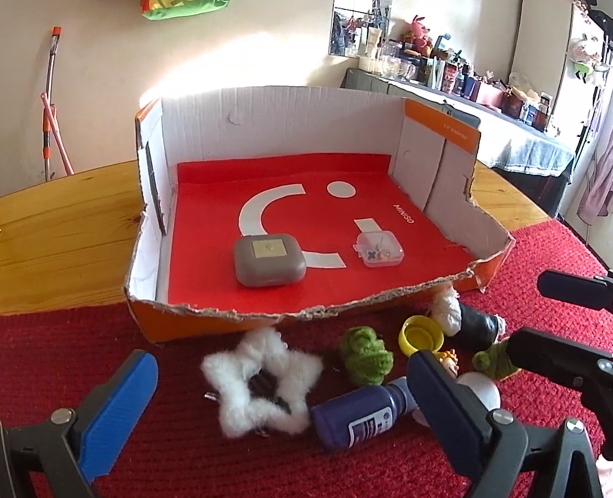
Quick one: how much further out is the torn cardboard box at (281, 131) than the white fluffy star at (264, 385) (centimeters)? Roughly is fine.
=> 16 cm.
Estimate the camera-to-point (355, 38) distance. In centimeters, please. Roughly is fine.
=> 112 cm.
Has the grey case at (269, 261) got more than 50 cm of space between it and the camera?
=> No.
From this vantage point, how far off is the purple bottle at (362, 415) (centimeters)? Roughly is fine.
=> 13 cm.
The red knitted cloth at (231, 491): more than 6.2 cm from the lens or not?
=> Yes.
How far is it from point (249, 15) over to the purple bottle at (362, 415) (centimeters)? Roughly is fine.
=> 135 cm.
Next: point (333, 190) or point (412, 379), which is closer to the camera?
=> Point (412, 379).
